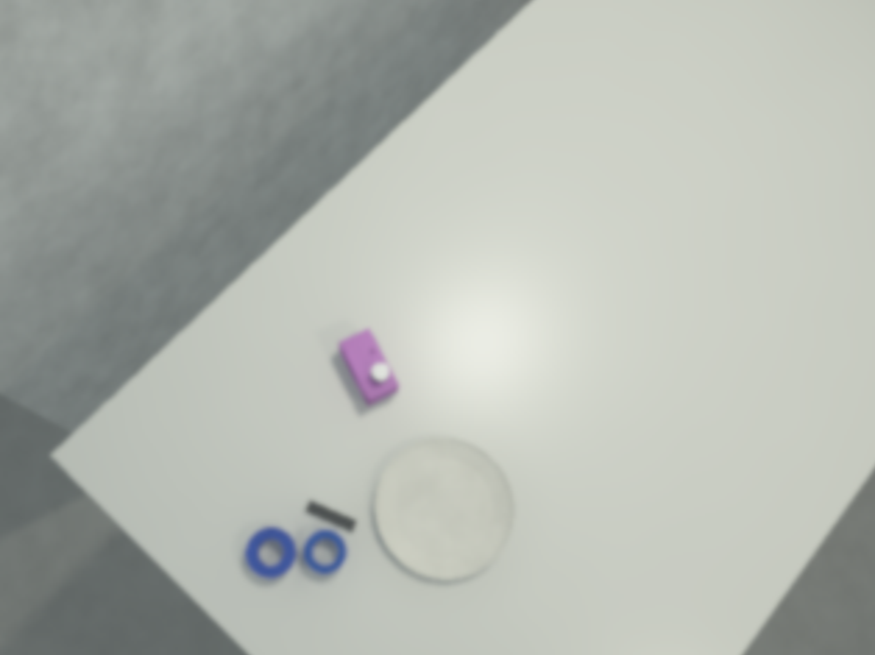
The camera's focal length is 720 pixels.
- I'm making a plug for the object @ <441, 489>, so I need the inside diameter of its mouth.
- Around 7 inches.
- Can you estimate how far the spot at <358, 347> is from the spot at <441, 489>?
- Around 8 inches.
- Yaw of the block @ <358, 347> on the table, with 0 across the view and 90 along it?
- Around 62 deg.
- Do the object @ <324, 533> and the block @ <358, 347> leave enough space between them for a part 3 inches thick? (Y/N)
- Y.
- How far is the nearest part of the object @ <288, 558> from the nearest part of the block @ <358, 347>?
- Around 8 inches.
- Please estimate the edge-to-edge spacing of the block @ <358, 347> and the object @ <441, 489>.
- Around 3 inches.
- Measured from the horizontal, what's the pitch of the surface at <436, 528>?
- Around 0 deg.
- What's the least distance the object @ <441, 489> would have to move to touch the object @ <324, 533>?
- Around 2 inches.
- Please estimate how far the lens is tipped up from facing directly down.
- Around 21 deg.
